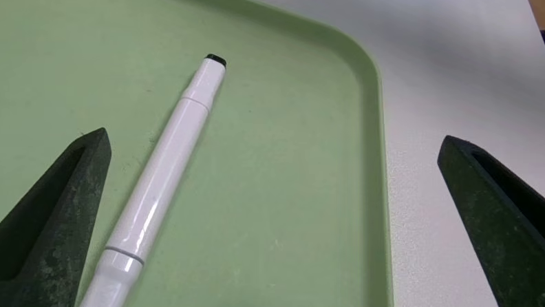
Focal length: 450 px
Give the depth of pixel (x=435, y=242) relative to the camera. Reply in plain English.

Seen from the camera, pixel (x=435, y=242) lies at a depth of 22.9 centimetres.

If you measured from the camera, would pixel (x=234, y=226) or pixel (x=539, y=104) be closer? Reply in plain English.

The nearer to the camera, of pixel (x=234, y=226) and pixel (x=539, y=104), is pixel (x=234, y=226).

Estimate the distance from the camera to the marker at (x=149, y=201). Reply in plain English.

The distance from the camera to the marker at (x=149, y=201) is 17.2 centimetres.

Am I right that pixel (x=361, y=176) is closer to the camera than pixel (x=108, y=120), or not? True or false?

false

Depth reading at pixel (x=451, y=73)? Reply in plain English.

Pixel (x=451, y=73) has a depth from the camera of 31.5 centimetres.

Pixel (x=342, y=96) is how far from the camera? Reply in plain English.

Pixel (x=342, y=96) lies at roughly 26.4 centimetres from the camera.

